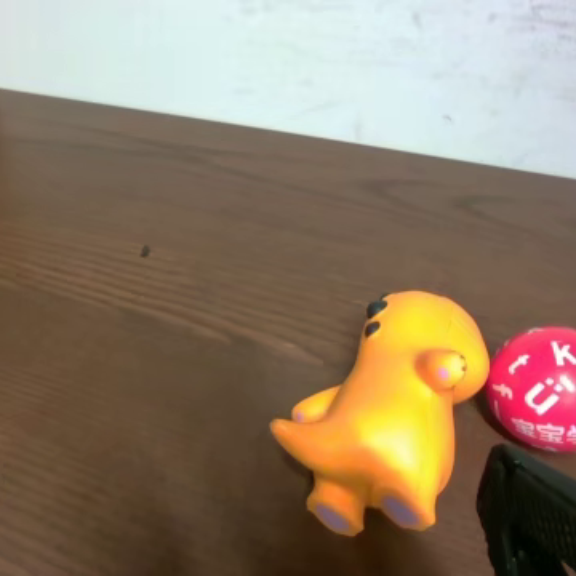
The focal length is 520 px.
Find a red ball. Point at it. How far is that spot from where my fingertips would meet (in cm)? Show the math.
Where the fingertips would meet: at (220, 473), depth ≈ 9.5 cm
Red ball: at (557, 392), depth ≈ 24.5 cm
Forward = object depth − fingertip depth = 24.5 − 9.5 = 15.0 cm
Right of the fingertips ≈ 15.8 cm
Down from the fingertips ≈ 1.6 cm
Straight-line distance = √(forward² + right² + down²) = √(15.0² + 15.8² + 1.6²) = 21.8 cm
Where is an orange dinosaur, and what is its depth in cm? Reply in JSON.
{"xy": [368, 434], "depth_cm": 21.0}
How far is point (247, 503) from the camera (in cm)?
25.0
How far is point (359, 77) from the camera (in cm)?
54.6
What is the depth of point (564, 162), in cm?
53.3
